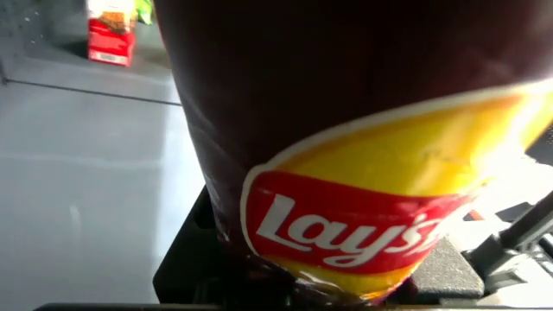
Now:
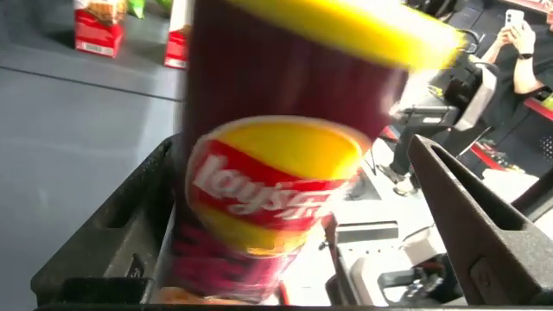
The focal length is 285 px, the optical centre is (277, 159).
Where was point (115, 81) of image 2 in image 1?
[131, 90]
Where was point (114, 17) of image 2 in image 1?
[127, 25]
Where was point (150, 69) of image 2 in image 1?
[164, 75]
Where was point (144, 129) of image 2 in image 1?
[166, 138]
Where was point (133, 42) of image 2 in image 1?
[144, 49]
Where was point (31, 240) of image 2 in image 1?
[68, 259]
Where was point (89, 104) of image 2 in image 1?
[108, 115]
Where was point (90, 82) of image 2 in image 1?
[107, 92]
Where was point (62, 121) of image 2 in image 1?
[84, 134]
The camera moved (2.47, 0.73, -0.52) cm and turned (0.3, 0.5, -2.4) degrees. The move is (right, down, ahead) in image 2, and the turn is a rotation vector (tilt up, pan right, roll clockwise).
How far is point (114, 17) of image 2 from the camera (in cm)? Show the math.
Match in image 1: (127, 25)
Lens distortion: small
With the camera's turn undone = (127, 25) rotated by (-0.3, -0.5, 2.4) degrees = (130, 20)
Shift in x = 130 − 114 = 16 px
Pixels from centre = 130 − 277 = -147 px
Depth = (focal length × move right − pixels from centre × move ahead) / shift = (285 × 2.47 − (-147) × (-0.52)) / 16 = (703.95 − 76.44) / 16 = 627.51 / 16 = 39.2 cm
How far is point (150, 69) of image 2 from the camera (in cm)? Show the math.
Match in image 1: (164, 75)
Lens distortion: small
With the camera's turn undone = (164, 75) rotated by (-0.3, -0.5, 2.4) degrees = (165, 72)
Shift in x = 165 − 150 = 15 px
Pixels from centre = 165 − 277 = -112 px
Depth = (focal length × move right − pixels from centre × move ahead) / shift = (285 × 2.47 − (-112) × (-0.52)) / 15 = (703.95 − 58.24) / 15 = 645.71 / 15 = 43.0 cm
